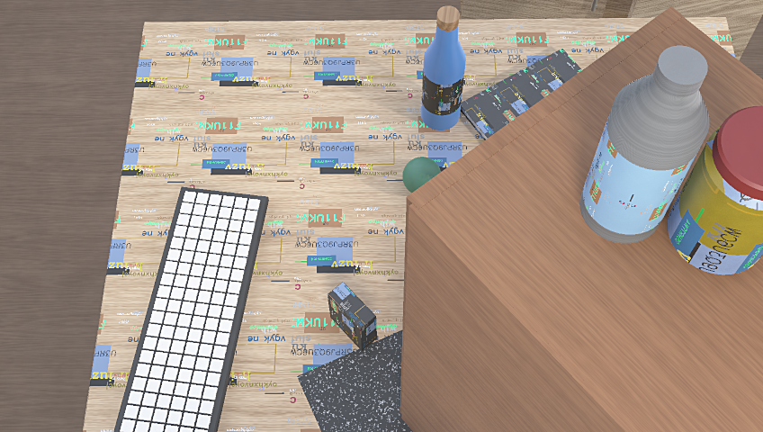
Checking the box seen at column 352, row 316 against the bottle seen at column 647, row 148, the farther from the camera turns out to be the box.
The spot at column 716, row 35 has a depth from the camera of 1.53 m.
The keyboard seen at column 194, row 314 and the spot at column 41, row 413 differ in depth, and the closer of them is the keyboard seen at column 194, row 314.
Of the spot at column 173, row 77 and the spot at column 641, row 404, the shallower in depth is the spot at column 641, row 404.
